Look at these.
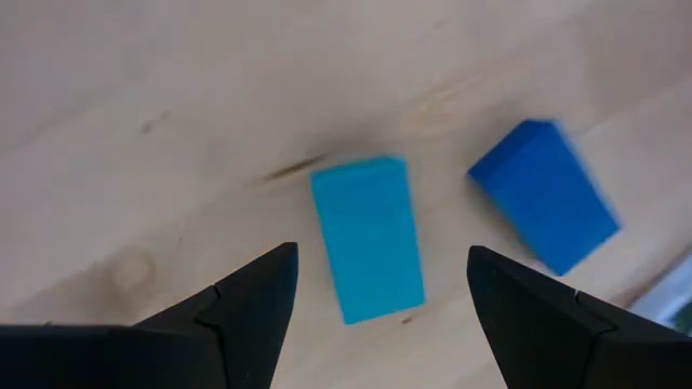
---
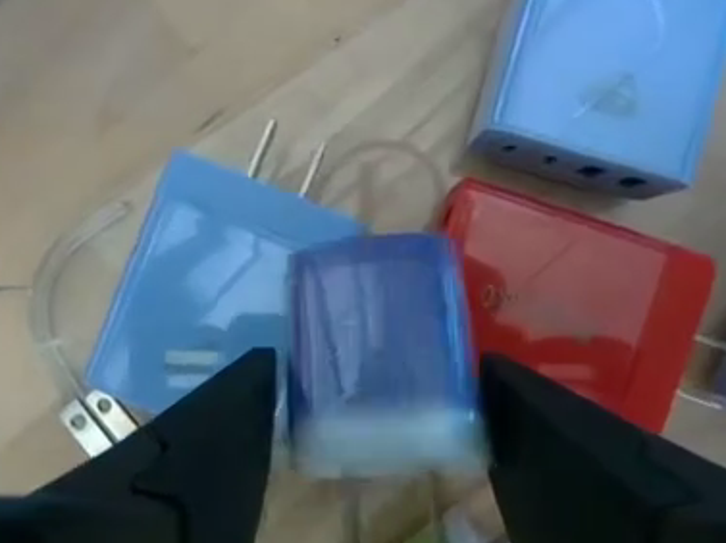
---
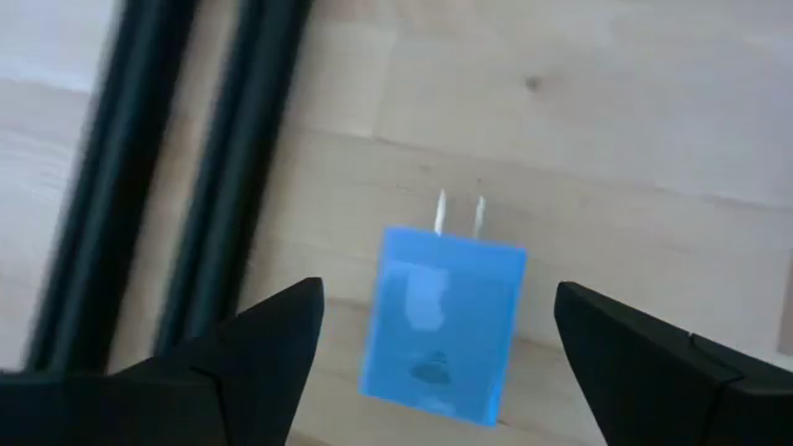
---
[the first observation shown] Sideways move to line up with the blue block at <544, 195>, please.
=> right by 71 mm
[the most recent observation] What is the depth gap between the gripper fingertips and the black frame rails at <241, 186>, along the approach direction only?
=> 57 mm
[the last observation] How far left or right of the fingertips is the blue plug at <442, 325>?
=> right by 3 mm
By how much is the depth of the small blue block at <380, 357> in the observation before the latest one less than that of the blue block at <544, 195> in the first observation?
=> 46 mm
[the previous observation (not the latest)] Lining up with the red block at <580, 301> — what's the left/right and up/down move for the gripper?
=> right by 45 mm, then up by 5 mm
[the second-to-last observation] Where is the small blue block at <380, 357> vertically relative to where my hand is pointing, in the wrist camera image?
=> up by 9 mm
